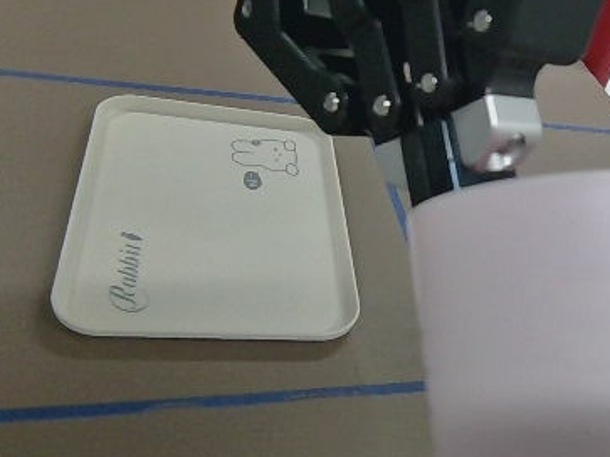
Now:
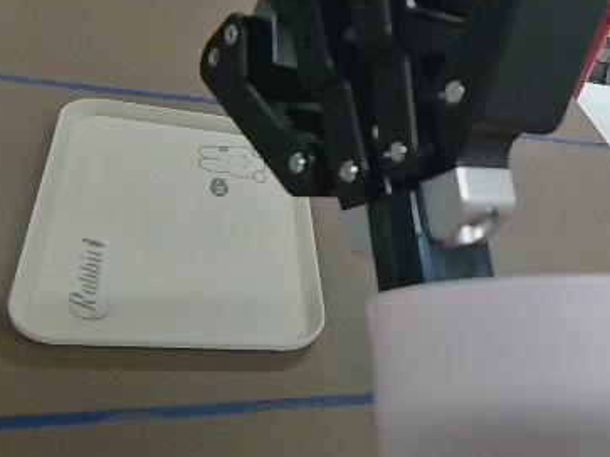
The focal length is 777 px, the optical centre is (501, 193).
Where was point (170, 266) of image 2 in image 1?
[207, 258]
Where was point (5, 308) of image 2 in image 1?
[48, 301]
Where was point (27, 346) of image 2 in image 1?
[69, 338]
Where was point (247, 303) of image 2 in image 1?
[284, 294]
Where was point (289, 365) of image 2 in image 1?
[327, 354]
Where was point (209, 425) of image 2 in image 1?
[249, 414]
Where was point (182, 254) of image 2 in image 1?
[218, 246]
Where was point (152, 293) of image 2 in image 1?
[190, 284]
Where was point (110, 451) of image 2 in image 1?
[153, 440]
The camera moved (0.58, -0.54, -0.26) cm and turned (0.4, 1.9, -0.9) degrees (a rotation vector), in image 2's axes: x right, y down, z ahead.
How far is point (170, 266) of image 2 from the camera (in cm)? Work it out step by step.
Match in image 1: (207, 258)
Lens distortion: small
Corrected for the turn = (207, 258) rotated by (-0.4, -1.9, 0.9) degrees = (176, 259)
Shift in y = 259 − 266 = -7 px, too small to triangulate
Depth by eye ≈ 63.0 cm
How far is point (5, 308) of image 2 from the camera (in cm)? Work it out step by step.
Match in image 1: (48, 301)
Lens distortion: small
Corrected for the turn = (48, 301) rotated by (-0.4, -1.9, 0.9) degrees = (11, 301)
Shift in y = 301 − 308 = -7 px, too small to triangulate
Depth by eye ≈ 54.6 cm
